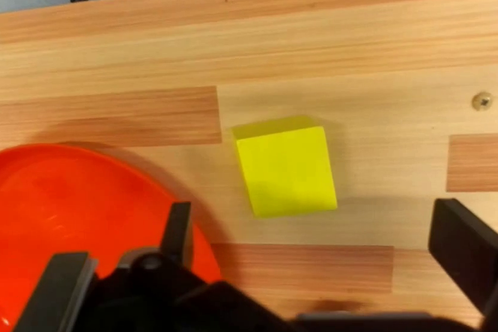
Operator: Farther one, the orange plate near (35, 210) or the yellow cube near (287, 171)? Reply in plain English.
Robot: Of the orange plate near (35, 210) and the yellow cube near (287, 171), the one with the larger depth is the orange plate.
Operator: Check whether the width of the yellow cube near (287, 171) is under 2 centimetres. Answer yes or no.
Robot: No.
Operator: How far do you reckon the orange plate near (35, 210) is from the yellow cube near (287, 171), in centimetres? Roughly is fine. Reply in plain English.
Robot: From the orange plate near (35, 210) to the yellow cube near (287, 171) it is 17 centimetres.
